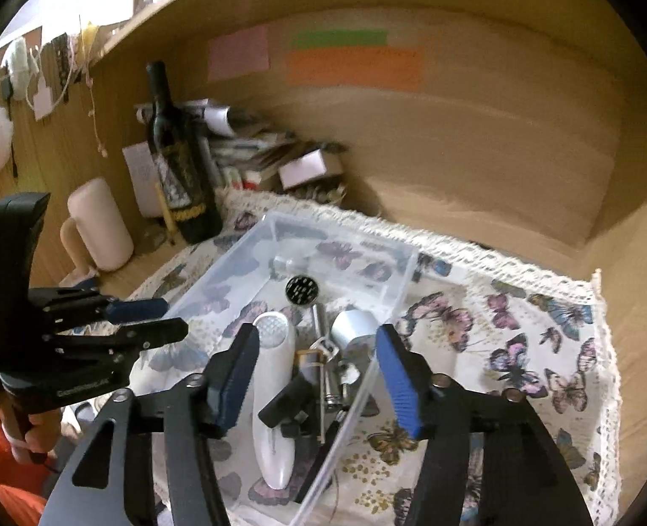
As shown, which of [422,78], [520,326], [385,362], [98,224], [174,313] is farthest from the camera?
[98,224]

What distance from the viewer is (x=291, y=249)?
1.048 feet

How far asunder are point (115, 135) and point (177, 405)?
47.7 cm

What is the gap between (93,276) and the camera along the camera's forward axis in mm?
301

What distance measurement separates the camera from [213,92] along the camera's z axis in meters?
0.394

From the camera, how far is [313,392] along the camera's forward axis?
0.169 metres

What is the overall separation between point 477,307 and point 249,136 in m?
0.388

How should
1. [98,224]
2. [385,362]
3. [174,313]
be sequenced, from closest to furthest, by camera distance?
[385,362] < [174,313] < [98,224]

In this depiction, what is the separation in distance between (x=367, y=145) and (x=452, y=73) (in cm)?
17.1

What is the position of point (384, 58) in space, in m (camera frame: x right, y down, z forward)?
(0.084, -0.272, 0.262)

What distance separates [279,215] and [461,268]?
0.756 ft

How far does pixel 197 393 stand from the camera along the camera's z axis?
68mm

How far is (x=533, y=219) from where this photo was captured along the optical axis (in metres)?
0.293

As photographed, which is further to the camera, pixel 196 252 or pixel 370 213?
pixel 370 213

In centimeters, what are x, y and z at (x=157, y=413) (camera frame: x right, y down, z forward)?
(-5.1, 4.6, 5.8)

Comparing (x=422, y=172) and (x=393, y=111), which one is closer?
(x=393, y=111)

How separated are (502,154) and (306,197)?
11.22 inches

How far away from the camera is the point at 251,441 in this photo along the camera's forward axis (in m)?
0.166

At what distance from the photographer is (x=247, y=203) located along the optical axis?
1.235 feet

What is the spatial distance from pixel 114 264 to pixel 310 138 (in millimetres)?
392

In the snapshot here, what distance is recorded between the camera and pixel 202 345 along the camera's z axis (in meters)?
0.232

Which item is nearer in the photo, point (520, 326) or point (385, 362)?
point (385, 362)

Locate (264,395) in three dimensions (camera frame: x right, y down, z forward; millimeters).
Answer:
(-43, 97, 171)
